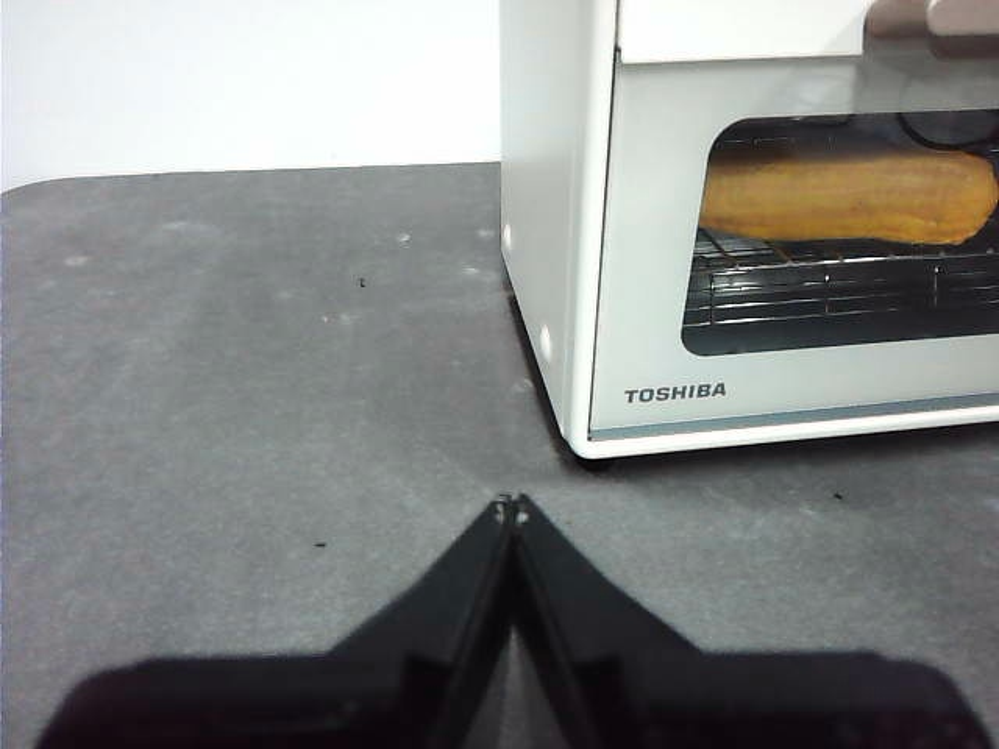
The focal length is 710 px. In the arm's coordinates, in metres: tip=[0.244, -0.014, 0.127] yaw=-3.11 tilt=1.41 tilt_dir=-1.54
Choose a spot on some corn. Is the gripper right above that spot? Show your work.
Corn: pixel (853, 195)
Spot straight below the gripper: below the picture
Offset right in the picture ≈ 0.122 m
Offset up in the picture ≈ 0.162 m
Picture right, in the arm's axes = (cos(yaw), sin(yaw)) = (cos(-3.11), sin(-3.11)) = (-1.000, -0.032)
Picture up, in the arm's axes = (-sin(yaw), cos(yaw)) = (0.032, -1.000)
Move = offset right × picture right + offset up × picture up = 0.122 × (-1.000, -0.032) + 0.162 × (0.032, -1.000) = (-0.117, -0.166) m
New position = tip + move = (0.244, -0.014) + (-0.117, -0.166) = (0.127, -0.180) m
Distance to move = √((-0.117)² + (-0.166)²) = 0.203 m
Lined up (within 0.02 m)? 0.203 ≥ 0.02, so no
